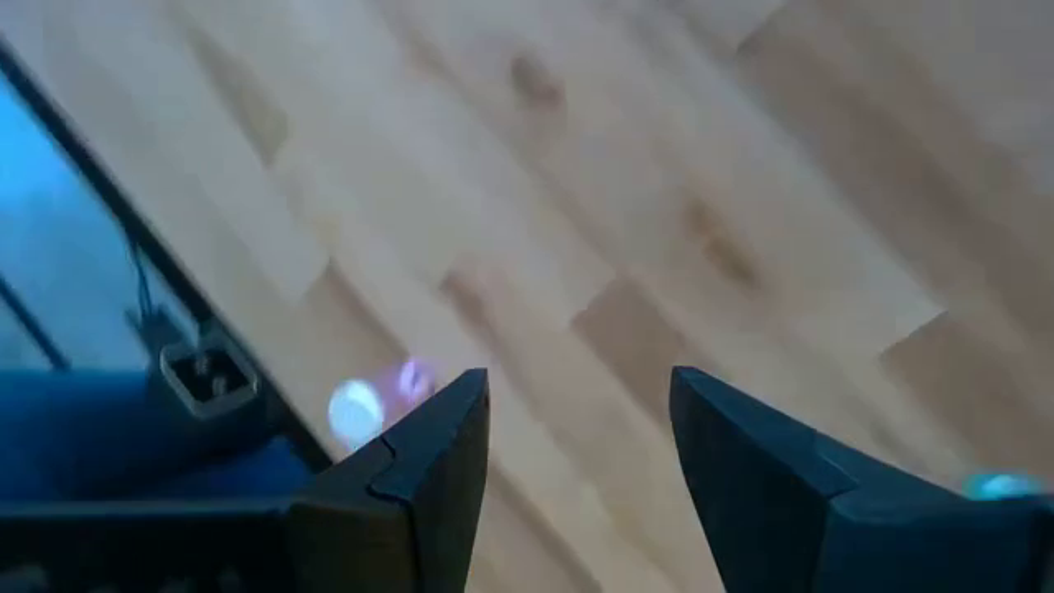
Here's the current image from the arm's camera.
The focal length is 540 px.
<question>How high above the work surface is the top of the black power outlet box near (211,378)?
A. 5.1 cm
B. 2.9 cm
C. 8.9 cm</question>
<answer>A. 5.1 cm</answer>
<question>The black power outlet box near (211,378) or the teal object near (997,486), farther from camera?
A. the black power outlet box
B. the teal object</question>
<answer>A. the black power outlet box</answer>
